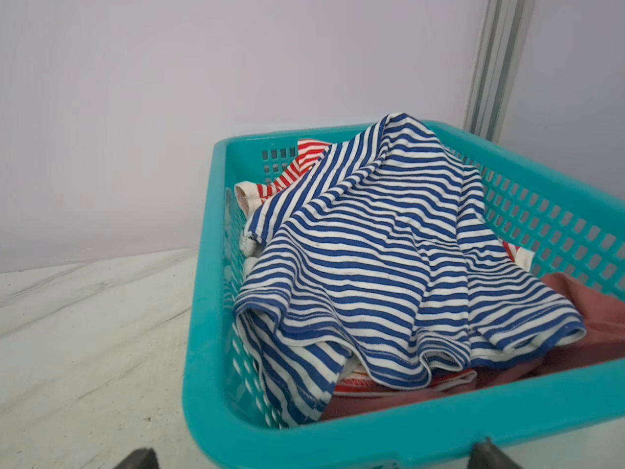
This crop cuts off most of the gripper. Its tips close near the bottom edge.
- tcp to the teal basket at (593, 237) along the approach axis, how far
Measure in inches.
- 6.0 in.
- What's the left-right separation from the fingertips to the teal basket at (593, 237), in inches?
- 7.6 in to the right.
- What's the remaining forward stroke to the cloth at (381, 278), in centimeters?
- 14.3 cm.
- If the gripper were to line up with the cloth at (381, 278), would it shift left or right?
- Right.
